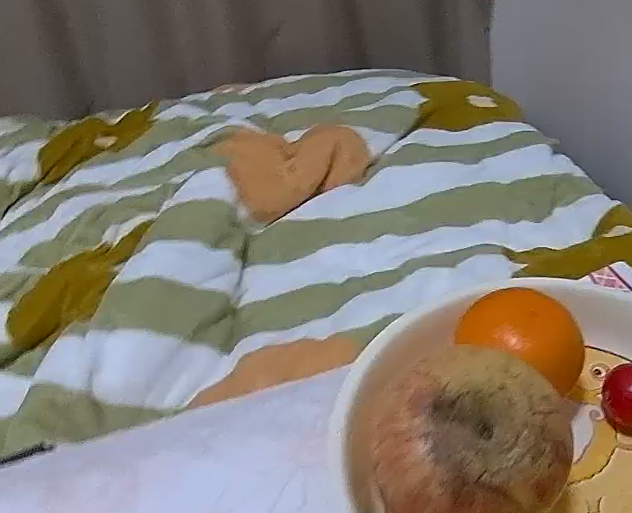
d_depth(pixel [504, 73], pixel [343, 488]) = 102.3cm
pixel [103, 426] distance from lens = 48.3cm
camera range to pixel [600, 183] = 99.3cm
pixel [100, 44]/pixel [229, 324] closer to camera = pixel [229, 324]
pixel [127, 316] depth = 55.4cm
